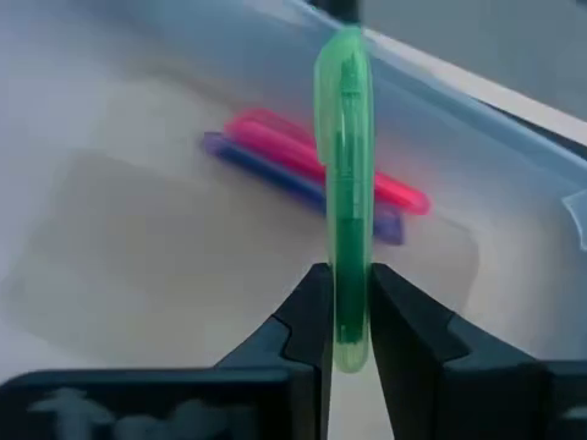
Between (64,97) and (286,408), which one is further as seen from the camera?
(64,97)

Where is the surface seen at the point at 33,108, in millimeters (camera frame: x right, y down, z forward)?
(-96, -42, 153)

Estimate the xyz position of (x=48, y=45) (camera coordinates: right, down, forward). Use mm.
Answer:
(-93, -67, 157)

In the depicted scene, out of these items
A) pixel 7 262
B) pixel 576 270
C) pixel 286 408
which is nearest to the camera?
pixel 286 408

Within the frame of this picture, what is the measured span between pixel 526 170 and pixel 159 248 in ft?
0.520

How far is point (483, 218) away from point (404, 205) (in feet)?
0.123

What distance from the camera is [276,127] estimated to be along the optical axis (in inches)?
6.19

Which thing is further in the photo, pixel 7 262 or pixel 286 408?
pixel 7 262

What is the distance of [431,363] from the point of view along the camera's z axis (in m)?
0.062

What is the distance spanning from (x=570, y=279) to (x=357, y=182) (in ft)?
0.423

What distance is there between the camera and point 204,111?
159 millimetres

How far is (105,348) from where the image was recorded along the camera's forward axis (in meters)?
0.144

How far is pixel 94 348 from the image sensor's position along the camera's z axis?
14.4 centimetres

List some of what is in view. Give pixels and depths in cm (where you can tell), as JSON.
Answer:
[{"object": "clear bin", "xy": [566, 246]}, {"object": "pink marker", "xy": [285, 143], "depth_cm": 15.5}, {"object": "green marker", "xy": [346, 183], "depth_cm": 10.0}]

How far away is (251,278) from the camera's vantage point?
0.153m

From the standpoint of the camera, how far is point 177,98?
159 mm

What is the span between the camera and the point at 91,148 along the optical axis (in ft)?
0.503
